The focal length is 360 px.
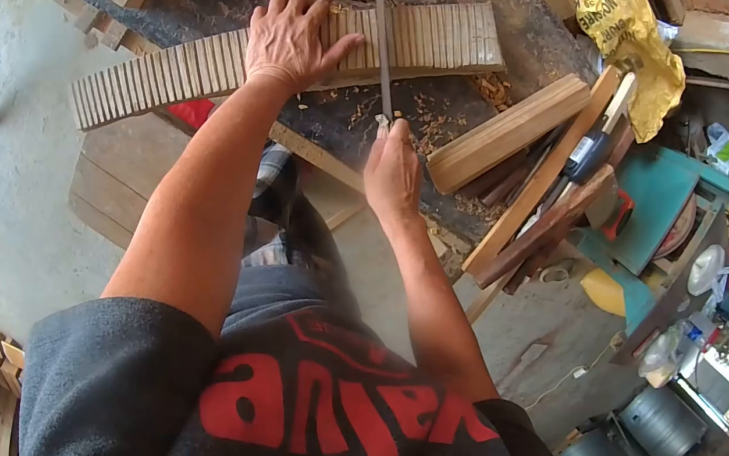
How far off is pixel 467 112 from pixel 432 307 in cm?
28.7

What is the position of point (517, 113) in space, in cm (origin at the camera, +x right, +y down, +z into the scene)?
(22.9, -16.8, 48.2)

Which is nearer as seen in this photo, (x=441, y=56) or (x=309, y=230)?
(x=441, y=56)

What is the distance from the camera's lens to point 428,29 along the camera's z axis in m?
0.390

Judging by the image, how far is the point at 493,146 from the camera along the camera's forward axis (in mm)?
475

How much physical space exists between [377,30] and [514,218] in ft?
1.327

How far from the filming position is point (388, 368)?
0.872 ft

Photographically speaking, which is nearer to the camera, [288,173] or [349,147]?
[349,147]

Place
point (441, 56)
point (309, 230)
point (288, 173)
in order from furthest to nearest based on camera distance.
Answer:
point (309, 230) → point (288, 173) → point (441, 56)

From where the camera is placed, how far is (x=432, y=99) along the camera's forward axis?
1.563 ft

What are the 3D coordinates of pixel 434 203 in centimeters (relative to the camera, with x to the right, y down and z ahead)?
(11.2, -3.9, 56.4)

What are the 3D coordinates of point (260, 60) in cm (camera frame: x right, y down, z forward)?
(-11.8, -18.0, 35.1)

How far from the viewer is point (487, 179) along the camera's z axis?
52.1cm

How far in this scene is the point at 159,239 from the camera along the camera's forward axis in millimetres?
170

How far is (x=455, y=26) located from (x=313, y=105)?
21.4 cm

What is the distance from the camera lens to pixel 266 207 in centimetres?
58.6

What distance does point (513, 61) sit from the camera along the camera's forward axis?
0.469 metres

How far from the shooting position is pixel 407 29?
388 mm

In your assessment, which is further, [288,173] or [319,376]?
[288,173]

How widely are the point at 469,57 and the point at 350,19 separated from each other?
0.543ft

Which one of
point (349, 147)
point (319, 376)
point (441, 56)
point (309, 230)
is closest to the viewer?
point (319, 376)

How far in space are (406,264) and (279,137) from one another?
0.276 m

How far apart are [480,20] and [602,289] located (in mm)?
2310
